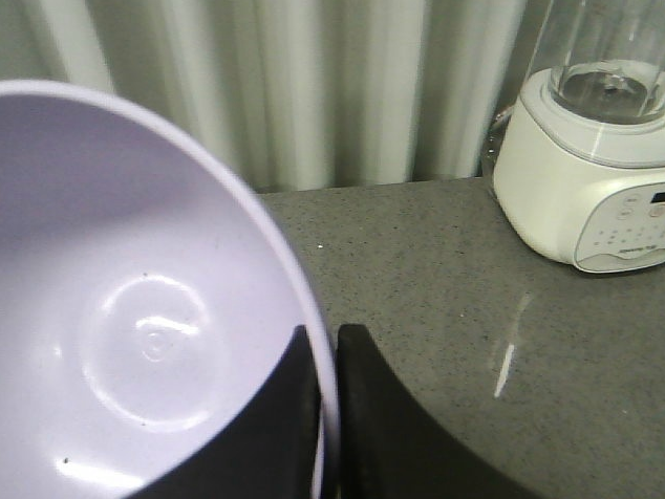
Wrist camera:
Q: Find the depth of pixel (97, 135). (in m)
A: 0.135
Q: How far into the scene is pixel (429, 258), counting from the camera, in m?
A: 0.658
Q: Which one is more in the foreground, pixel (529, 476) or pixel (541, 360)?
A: pixel (529, 476)
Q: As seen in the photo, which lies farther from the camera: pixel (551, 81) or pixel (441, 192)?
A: pixel (441, 192)
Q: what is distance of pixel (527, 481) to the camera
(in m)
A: 0.471
